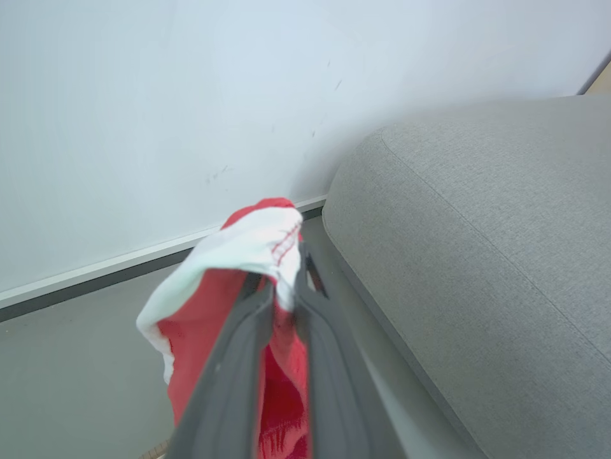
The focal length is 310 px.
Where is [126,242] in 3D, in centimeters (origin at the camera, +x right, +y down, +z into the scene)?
(-31.2, 2.3, 51.7)

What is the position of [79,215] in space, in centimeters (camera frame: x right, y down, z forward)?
(-33.4, -2.1, 42.7)

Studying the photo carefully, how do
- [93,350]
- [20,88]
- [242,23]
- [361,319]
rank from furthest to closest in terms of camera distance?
1. [361,319]
2. [93,350]
3. [242,23]
4. [20,88]

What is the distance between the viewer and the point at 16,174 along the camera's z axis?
33.9cm

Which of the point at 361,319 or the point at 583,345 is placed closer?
the point at 583,345

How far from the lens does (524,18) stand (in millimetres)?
680

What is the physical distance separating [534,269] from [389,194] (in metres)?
0.20

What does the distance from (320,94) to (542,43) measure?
27.32 inches

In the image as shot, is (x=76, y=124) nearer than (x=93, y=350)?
Yes

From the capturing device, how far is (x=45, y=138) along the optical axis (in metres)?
0.33

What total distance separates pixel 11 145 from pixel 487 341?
1.988 feet

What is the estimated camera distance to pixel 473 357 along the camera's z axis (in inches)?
16.23

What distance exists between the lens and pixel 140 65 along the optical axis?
1.113 feet

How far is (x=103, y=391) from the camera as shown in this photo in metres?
0.45

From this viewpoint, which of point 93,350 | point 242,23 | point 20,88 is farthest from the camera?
point 93,350

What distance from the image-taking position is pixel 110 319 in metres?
0.52

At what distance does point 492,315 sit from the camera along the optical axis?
0.39 m

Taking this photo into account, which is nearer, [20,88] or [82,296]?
[20,88]

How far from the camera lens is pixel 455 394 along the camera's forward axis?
1.473 ft

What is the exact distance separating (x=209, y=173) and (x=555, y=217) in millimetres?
504

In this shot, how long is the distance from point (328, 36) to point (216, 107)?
0.653 feet

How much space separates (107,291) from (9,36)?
42.8 cm

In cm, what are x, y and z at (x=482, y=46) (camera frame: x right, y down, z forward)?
(38.2, -39.4, 67.7)
